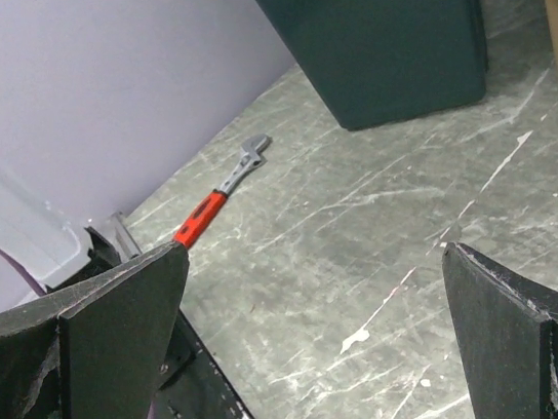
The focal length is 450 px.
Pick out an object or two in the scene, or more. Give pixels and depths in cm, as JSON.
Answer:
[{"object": "floor", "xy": [315, 250], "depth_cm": 53.8}, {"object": "orange-handled wrench", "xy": [217, 198], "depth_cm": 68.4}]

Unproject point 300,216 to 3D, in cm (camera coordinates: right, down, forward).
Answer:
(2.9, 0.9, 58.9)

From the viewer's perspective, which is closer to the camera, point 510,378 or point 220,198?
point 510,378

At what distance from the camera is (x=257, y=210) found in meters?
0.641

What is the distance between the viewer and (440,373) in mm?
375

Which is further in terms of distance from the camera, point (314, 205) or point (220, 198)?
point (220, 198)

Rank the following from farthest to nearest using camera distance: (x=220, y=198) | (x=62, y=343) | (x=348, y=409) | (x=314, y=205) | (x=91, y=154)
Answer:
1. (x=91, y=154)
2. (x=220, y=198)
3. (x=314, y=205)
4. (x=348, y=409)
5. (x=62, y=343)

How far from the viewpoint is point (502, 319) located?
0.307ft

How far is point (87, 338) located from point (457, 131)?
52.9 centimetres

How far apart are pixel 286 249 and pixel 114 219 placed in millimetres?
387

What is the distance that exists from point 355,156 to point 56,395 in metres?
0.549

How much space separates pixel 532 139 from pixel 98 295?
502 mm

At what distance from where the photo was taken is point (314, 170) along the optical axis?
63.1 cm

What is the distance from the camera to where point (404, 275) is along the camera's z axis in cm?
45.2

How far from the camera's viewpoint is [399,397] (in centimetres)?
38.2

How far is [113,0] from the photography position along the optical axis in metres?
0.690

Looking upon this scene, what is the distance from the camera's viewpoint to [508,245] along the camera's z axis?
0.411m

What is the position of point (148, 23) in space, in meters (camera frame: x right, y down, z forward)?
(-0.206, -0.297, 0.728)
